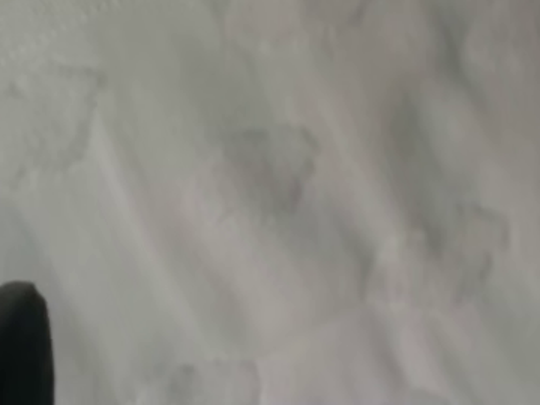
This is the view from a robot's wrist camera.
The gap between the jaw tips and the cream towel @ column 305, row 117 is about 12.1 cm.
